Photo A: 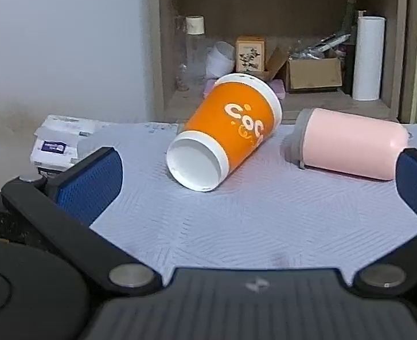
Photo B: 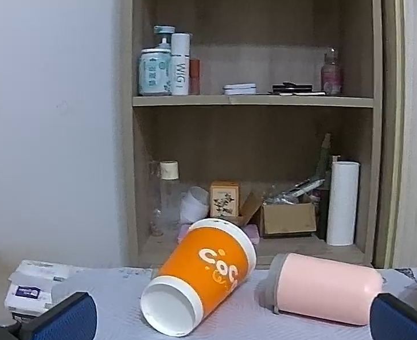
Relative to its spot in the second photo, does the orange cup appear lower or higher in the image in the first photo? Higher
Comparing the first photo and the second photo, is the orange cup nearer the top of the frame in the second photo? No
